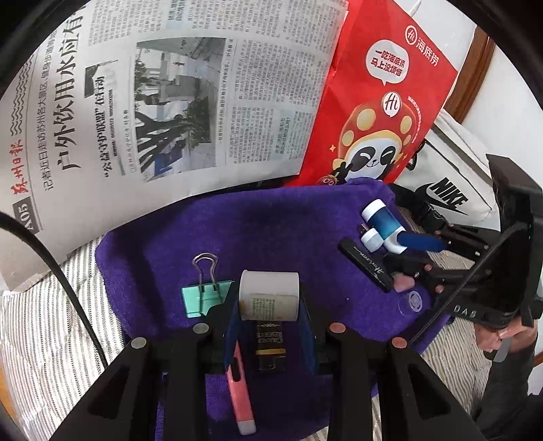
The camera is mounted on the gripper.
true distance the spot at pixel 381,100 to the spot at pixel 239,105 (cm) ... 16.2
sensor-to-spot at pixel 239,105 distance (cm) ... 13.3
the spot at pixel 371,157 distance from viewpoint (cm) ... 23.6
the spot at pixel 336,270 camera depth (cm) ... 20.7
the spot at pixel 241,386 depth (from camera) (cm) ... 11.6
